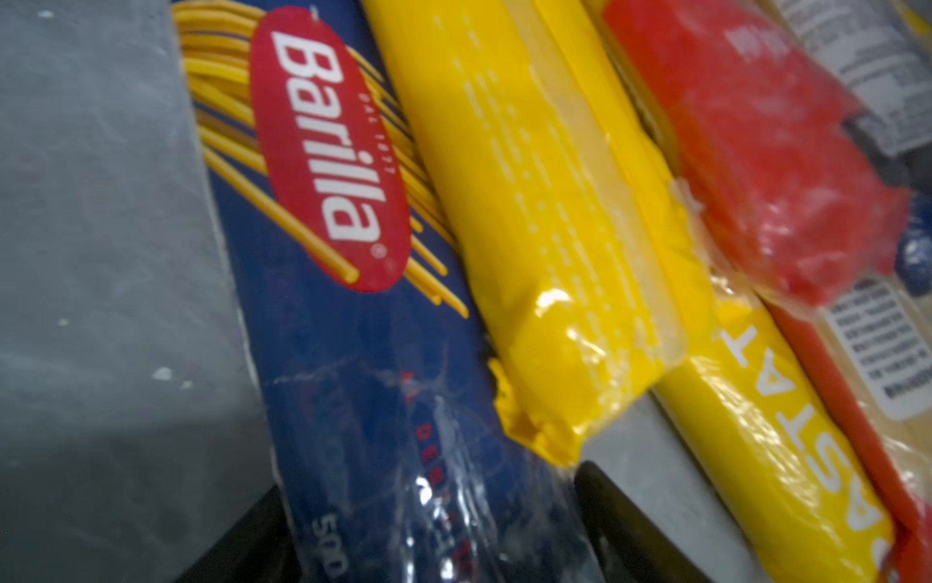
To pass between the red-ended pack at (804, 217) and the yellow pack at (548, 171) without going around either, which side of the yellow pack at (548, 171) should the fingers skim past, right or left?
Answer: right
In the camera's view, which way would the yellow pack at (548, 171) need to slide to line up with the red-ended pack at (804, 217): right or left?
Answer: right
